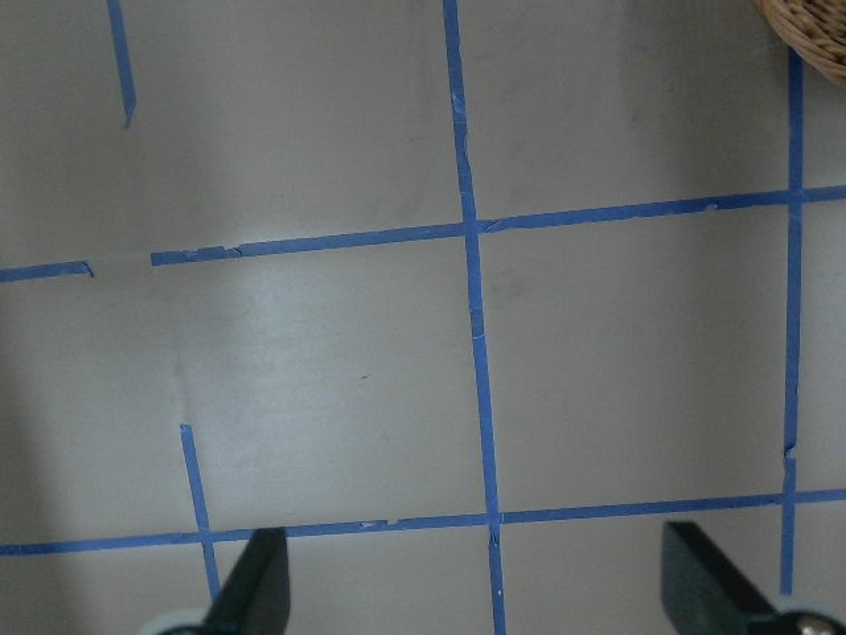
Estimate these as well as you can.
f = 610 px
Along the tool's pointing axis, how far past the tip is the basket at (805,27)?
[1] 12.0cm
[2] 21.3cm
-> 2
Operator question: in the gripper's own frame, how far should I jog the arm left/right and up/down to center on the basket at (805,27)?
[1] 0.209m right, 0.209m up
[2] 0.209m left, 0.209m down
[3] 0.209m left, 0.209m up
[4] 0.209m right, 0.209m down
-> 1
